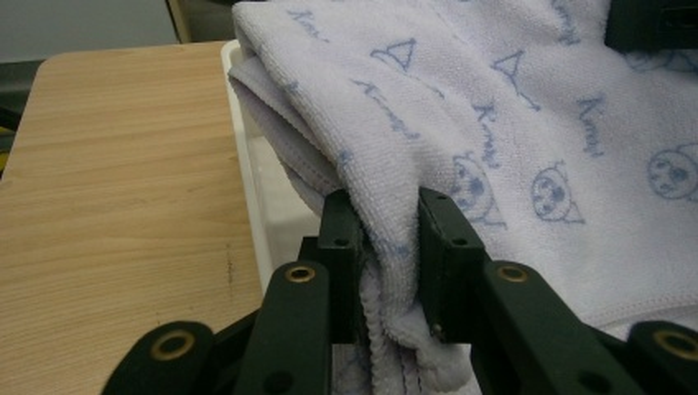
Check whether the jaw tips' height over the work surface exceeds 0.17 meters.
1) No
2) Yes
1
